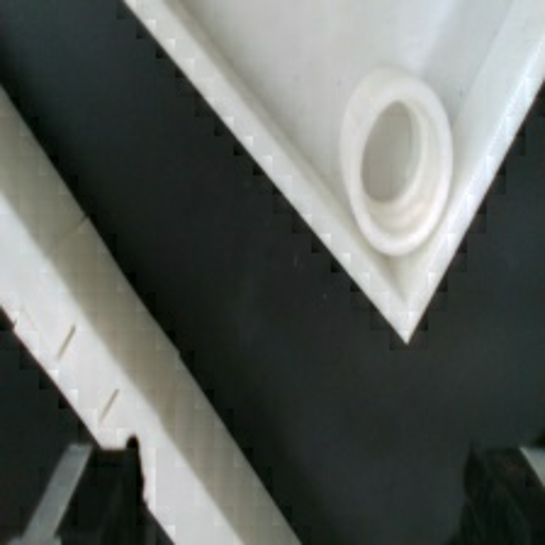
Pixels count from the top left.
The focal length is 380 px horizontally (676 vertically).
depth of the surface at 173,98

Roughly 15.2 cm.

Estimate how far from the lens the surface at 405,315 is.

Roughly 13.6 cm.

Find the distance between the surface at 276,110 and the camera.

Roughly 14.9 cm.

Compare the depth of the surface at 142,161 and the surface at 431,208. Which is farther?

The surface at 142,161.

